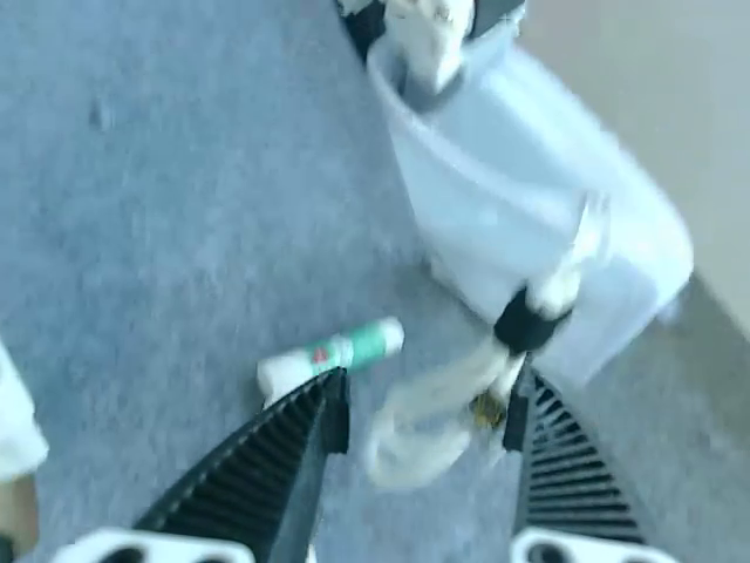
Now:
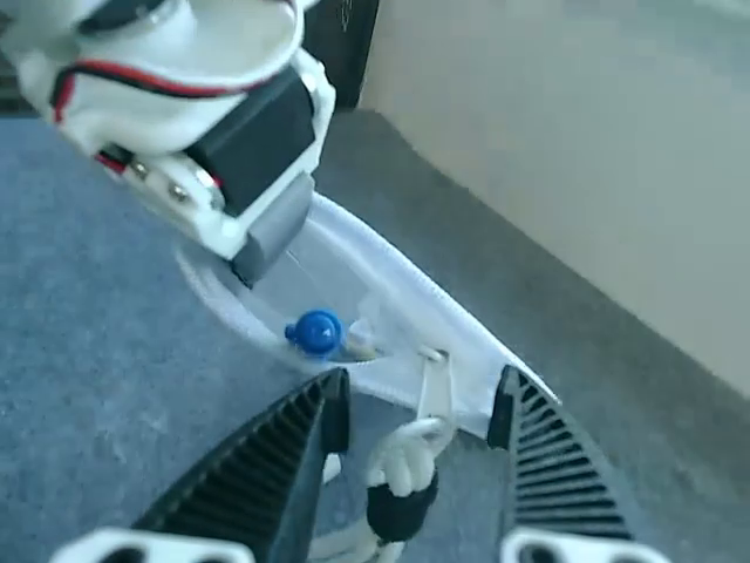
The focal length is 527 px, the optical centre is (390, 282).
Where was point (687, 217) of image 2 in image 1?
out of view
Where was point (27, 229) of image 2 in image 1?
[147, 56]
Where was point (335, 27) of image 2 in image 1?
out of view
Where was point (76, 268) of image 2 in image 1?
[190, 106]
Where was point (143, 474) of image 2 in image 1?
[235, 311]
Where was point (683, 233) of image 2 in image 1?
out of view
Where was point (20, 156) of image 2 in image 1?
out of view
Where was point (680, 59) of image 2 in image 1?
out of view
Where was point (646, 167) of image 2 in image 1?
out of view
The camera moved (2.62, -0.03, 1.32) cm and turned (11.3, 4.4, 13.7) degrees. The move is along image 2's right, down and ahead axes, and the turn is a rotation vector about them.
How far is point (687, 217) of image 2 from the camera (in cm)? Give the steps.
Match in image 1: out of view, so can't triangulate
Estimated depth ≈ 44.9 cm
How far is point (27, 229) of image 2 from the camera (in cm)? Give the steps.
Match in image 1: (147, 56)
Lens distortion: small
Corrected for the turn = (147, 56) rotated by (-11.3, -4.4, -13.7) degrees = (76, 230)
Parallax in x = 76 − 27 = 49 px
Pixels from centre = 76 − 390 = -314 px
Depth = (focal length × move right − pixels from centre × move ahead) ÷ parallax = (527 × 2.62 − (-314) × 1.32) ÷ 49 = (1380.74 − (-414.48)) ÷ 49 = 1795.22 ÷ 49 = 36.6 cm
